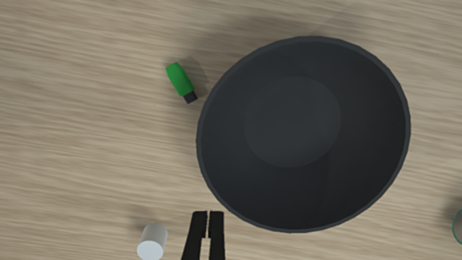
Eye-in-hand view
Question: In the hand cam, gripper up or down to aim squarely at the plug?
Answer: Up

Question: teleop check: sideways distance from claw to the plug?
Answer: 0.022 m to the left

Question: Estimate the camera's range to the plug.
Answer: 0.224 m

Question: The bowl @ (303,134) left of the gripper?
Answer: Nope

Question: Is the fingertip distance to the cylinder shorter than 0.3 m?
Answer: Yep

